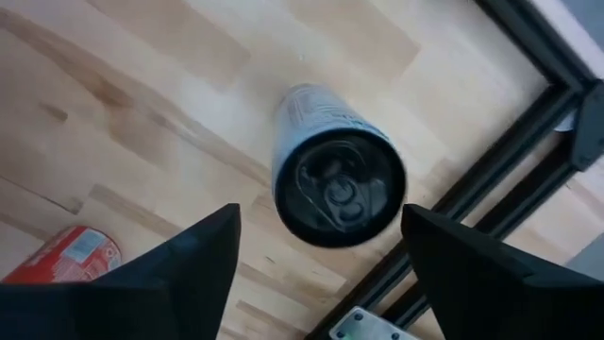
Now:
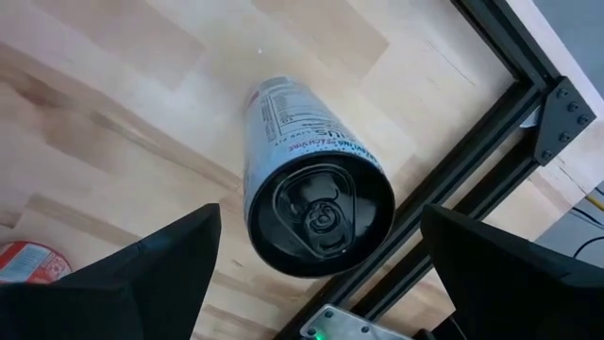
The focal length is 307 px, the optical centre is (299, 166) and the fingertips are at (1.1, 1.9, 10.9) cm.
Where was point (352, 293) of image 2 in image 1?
[382, 296]
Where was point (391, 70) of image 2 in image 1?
[422, 74]
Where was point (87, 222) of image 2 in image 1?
[136, 211]
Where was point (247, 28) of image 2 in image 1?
[288, 38]
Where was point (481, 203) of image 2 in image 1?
[516, 209]
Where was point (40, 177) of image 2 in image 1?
[102, 168]
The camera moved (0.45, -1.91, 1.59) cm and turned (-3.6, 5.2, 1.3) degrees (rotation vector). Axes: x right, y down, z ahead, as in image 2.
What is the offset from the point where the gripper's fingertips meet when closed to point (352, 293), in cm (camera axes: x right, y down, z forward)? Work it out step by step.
In image 1: (382, 296)
Lens distortion: small
Corrected for the turn = (382, 296) rotated by (3.6, -5.2, -1.3) degrees = (354, 270)
Parallax in y = 270 - 293 = -23 px
Pixels from centre = 270 - 166 = 104 px
Depth = (focal length · move down - pixels from centre · move ahead) / parallax = (307 · (-1.91) - 104 · 1.59) / (-23) = (-586.37 - 165.36) / (-23) = -751.73 / (-23) = 32.7 cm
Right of the camera = (x - centre x) · depth / focal length = (352 - 299) · 32.7 / 307 = 5.6 cm
Down from the camera = (y - centre y) · depth / focal length = (293 - 166) · 32.7 / 307 = 13.5 cm
From the fingertips = (right, down, depth) - fingertips = (5.6, 13.5, 32.7) - (1.1, 1.9, 10.9) = (4.5, 11.6, 21.8) cm
Between the fingers? no
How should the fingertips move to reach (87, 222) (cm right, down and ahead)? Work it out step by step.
In image 1: (136, 211)
Lens distortion: small
Corrected for the turn = (136, 211) rotated by (3.6, -5.2, -1.3) degrees = (101, 198)
Parallax in y = 198 - 222 = -24 px
Pixels from centre = 198 - 166 = 32 px
Depth = (focal length · move down - pixels from centre · move ahead) / parallax = (307 · (-1.91) - 32 · 1.59) / (-24) = (-586.37 - 50.88) / (-24) = -637.25 / (-24) = 26.6 cm
Right of the camera ≈ -18.7 cm
Down from the camera ≈ 4.9 cm
From the fingertips = (right, down, depth) - fingertips = (-18.7, 4.9, 26.6) - (1.1, 1.9, 10.9) = (-19.8, 3.0, 15.7) cm
Between the fingers? no
